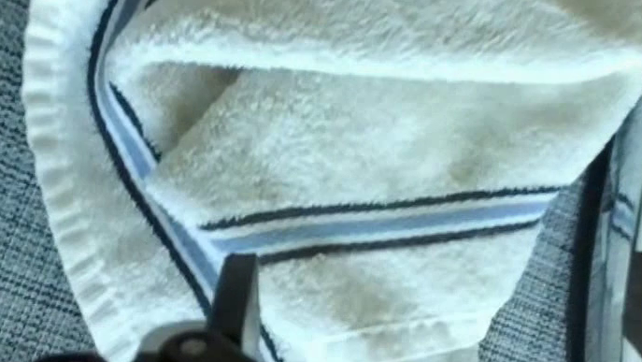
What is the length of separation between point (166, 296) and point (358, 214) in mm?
70

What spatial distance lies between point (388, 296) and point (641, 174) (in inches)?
4.26

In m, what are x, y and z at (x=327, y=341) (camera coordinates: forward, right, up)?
(0.220, 0.002, -0.052)

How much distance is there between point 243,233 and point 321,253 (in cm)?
2.7

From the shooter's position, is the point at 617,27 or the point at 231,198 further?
the point at 617,27

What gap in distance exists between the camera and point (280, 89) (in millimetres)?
226

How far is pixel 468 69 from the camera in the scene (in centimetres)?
23.8

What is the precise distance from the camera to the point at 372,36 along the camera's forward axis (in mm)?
228

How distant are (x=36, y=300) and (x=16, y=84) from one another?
0.072m

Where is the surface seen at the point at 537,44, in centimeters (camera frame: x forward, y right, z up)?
(24.2, 7.6, 4.8)

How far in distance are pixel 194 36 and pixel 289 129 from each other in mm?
42

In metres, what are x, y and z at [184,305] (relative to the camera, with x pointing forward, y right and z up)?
(0.228, -0.046, -0.042)

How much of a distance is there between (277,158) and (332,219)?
2.8 cm

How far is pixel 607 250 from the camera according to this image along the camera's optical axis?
0.266m

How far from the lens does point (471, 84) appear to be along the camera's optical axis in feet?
0.812

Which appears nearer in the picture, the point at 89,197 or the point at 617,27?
the point at 89,197

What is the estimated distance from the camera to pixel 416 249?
0.786 ft

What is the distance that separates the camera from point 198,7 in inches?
8.61

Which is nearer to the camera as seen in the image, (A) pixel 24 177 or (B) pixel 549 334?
(A) pixel 24 177

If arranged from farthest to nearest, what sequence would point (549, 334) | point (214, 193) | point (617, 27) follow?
point (549, 334), point (617, 27), point (214, 193)

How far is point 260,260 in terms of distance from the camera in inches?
8.65

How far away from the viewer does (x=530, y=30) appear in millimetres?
242

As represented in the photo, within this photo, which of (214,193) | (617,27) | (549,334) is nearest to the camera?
(214,193)
